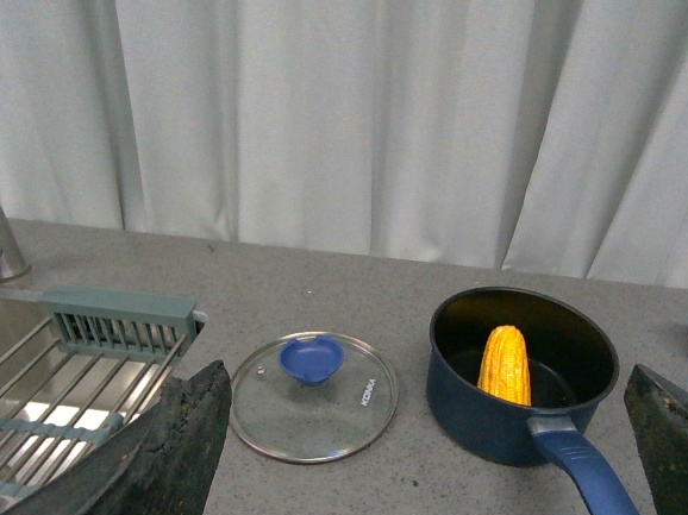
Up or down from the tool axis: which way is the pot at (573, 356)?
For pointing at the pot at (573, 356), the required vertical shift in the end effector's frame is down.
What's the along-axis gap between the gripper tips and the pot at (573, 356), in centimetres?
Along the tool axis, the pot sits beyond the tool tip by 31.2 cm.
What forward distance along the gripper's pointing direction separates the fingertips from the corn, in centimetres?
The remaining forward travel before the fingers are even with the corn is 25.2 cm.
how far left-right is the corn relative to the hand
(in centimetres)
The left/right gap between the gripper fingers and the corn measures 10.1 cm to the right.
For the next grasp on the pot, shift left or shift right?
The side of the gripper that the pot is on is the right.
